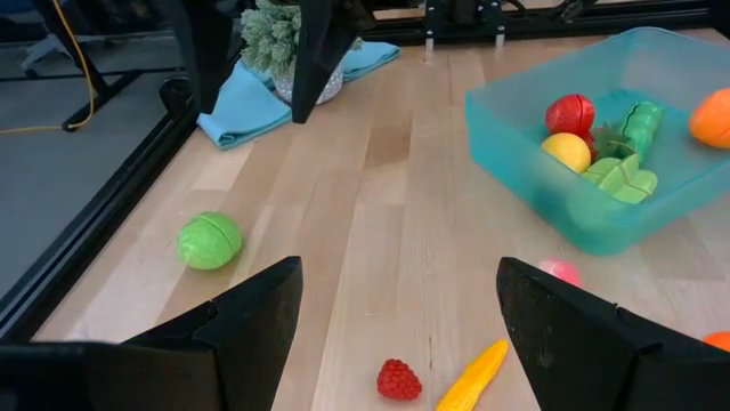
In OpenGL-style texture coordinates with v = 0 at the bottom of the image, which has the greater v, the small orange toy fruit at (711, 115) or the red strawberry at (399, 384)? The small orange toy fruit.
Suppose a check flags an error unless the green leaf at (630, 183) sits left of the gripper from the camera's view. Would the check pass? No.
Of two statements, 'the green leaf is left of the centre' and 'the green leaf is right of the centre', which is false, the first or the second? The first.
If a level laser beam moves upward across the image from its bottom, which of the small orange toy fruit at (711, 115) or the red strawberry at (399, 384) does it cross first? The red strawberry.
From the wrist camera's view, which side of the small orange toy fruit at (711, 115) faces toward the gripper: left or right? Left.
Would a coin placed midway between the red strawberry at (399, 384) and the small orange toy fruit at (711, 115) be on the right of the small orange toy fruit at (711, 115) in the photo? No.
